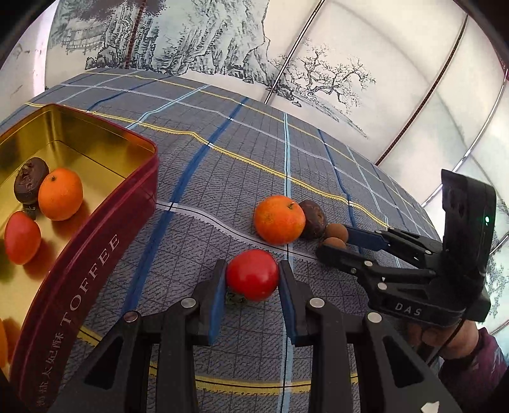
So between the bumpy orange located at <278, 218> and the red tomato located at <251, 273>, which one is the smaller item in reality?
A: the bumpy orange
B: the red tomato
B

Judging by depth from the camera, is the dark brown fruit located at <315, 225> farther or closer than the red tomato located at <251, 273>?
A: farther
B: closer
A

